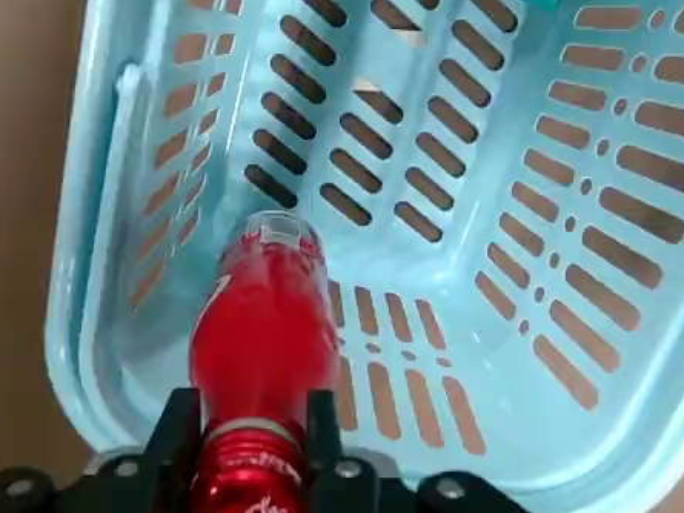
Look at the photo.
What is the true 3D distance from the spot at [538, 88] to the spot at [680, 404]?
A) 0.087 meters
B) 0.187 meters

B

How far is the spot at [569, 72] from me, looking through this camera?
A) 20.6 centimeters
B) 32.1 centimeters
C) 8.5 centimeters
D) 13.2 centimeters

B

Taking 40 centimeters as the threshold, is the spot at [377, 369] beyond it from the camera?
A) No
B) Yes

A

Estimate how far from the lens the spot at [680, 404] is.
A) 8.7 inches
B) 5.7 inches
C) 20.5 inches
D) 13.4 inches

A

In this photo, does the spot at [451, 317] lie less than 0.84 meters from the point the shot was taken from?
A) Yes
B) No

A

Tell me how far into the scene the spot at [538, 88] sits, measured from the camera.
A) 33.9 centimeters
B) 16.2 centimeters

A

